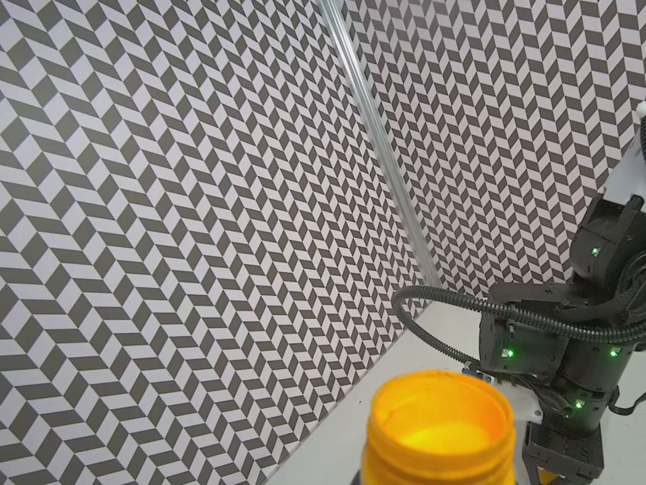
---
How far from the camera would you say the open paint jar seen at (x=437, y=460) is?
Somewhere near 0.057 m.
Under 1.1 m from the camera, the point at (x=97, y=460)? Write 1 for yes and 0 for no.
1
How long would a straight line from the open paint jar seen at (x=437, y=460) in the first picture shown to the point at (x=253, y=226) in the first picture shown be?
My estimate is 0.624 m.
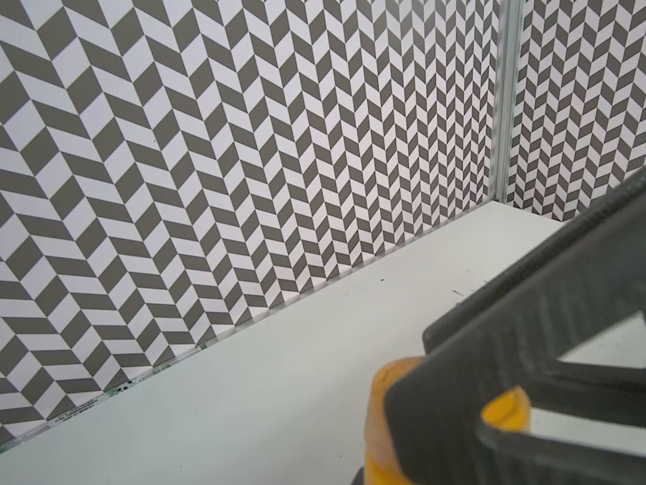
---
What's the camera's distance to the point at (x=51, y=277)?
About 0.420 m.
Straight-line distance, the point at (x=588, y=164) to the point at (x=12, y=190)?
Approximately 0.763 m.
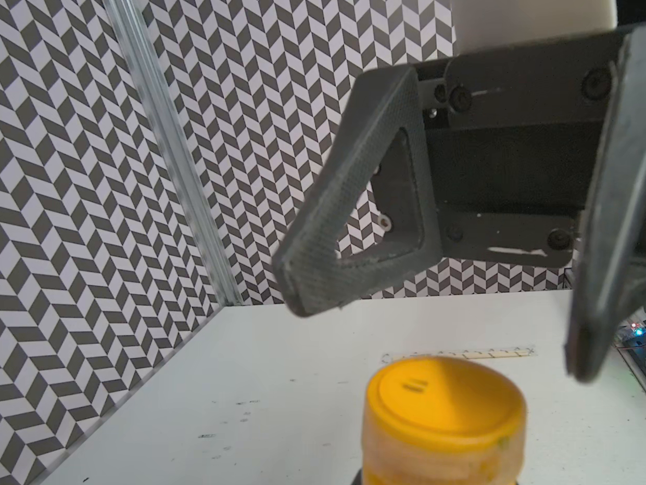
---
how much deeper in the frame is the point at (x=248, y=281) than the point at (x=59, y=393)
Something like 0.293 m.
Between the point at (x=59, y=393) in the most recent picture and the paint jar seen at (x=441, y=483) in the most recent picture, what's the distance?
Around 0.582 m.
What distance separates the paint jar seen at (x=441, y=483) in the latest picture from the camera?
It's roughly 0.053 m from the lens.
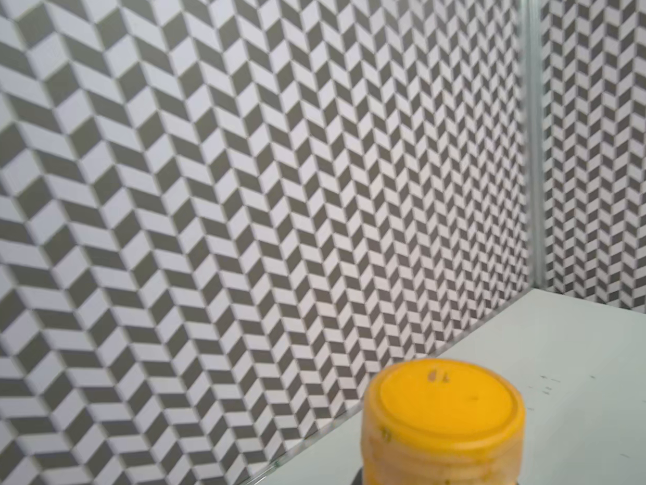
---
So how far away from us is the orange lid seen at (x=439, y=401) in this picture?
Its depth is about 0.067 m.
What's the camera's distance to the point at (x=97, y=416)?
Estimated at 0.408 m.
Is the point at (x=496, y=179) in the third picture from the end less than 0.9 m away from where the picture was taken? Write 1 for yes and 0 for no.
1
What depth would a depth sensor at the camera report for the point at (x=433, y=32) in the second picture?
Estimated at 0.537 m.
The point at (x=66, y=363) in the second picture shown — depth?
0.450 m, roughly.
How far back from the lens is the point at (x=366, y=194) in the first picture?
Depth: 0.822 m.
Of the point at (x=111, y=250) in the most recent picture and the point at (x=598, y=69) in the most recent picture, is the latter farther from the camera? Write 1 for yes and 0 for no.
1
